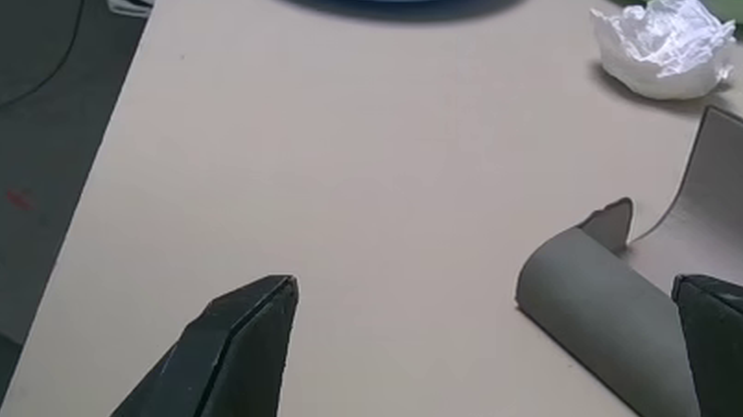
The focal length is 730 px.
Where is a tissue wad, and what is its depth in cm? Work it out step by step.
Location: (664, 47)
Endpoints: (601, 63), (732, 32)
Apparent size = sqrt((732 - 601)^2 + (63 - 32)^2) = 135 px
Physical size ≈ 6.1 cm
Depth = focal length * physical size / apparent size = 730 * 6.1 / 135 = 33.0 cm
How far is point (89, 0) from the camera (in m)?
1.97
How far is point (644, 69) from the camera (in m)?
0.34
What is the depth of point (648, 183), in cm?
30.4
